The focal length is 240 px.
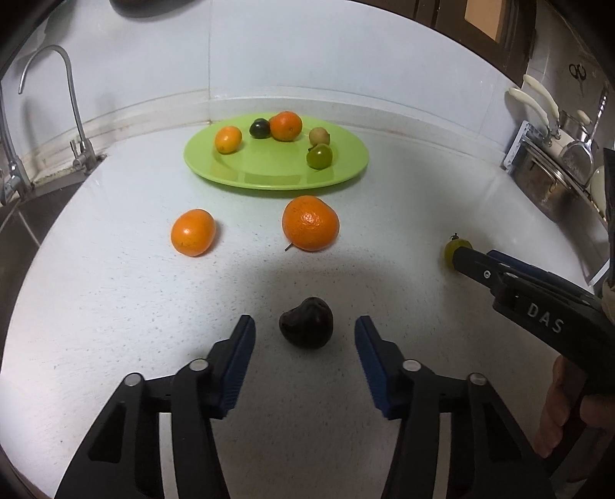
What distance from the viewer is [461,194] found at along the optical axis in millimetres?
276

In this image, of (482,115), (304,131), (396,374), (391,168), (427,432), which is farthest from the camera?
(482,115)

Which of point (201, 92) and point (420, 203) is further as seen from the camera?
point (201, 92)

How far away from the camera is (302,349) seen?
0.416 ft

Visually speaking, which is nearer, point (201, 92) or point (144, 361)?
point (144, 361)

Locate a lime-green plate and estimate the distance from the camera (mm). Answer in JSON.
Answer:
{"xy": [268, 177], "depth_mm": 216}

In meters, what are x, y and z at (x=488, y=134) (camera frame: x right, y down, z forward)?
(0.455, -0.311, 0.389)

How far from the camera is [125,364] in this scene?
101 mm

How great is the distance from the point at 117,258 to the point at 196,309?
0.092 m

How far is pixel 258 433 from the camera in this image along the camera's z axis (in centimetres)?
9.4

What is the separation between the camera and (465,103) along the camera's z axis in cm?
33.3

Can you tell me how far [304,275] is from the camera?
0.521ft

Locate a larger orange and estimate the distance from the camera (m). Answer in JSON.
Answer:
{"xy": [310, 222], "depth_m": 0.149}

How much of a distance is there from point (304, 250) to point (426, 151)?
34.6cm

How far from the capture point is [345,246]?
180 millimetres

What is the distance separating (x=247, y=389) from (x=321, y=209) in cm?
11.8

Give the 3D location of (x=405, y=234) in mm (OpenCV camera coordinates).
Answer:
(90, -23, 199)

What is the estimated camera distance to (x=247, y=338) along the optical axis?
0.097 metres

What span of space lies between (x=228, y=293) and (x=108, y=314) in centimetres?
9.2
